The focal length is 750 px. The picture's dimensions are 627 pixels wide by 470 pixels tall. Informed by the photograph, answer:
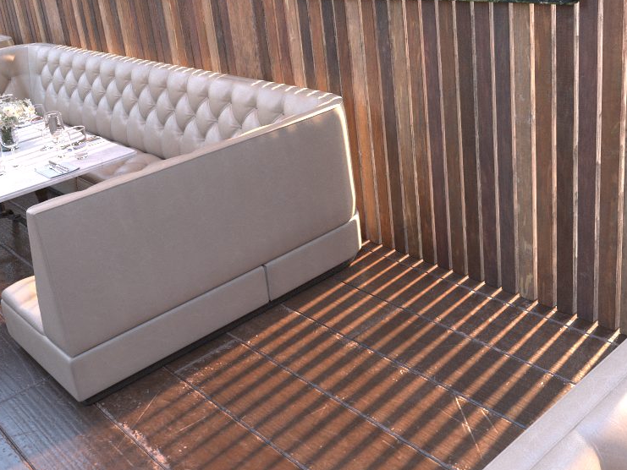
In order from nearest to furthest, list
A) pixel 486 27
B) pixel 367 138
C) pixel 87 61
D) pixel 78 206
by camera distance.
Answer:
pixel 78 206
pixel 486 27
pixel 367 138
pixel 87 61

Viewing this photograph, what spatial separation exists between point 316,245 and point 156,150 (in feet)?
5.79

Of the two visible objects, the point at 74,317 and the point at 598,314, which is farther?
the point at 598,314

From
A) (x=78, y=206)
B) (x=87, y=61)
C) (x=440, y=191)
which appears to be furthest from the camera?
(x=87, y=61)

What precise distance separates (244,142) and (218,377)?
99cm

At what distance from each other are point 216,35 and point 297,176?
1.52 m

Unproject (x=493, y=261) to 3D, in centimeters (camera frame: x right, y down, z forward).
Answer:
(84, 12, 349)

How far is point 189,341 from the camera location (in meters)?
3.30

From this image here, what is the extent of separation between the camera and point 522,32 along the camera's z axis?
2.90m

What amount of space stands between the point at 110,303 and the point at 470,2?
190 cm

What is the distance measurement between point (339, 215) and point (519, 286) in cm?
92

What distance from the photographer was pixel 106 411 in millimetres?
3048

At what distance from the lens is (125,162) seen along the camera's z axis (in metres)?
4.94

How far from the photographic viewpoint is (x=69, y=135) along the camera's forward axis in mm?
3769

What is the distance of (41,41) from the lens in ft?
21.9

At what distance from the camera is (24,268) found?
14.2ft

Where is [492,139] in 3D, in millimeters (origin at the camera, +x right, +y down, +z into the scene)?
(781, -413, 3223)

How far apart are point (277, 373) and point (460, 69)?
1.51 metres

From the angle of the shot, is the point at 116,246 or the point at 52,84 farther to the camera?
the point at 52,84

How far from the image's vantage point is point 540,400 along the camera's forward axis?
2.80m

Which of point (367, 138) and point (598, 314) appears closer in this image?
point (598, 314)

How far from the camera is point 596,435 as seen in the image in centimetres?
141

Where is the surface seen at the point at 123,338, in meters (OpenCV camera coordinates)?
(-0.76, 0.41, 3.08)
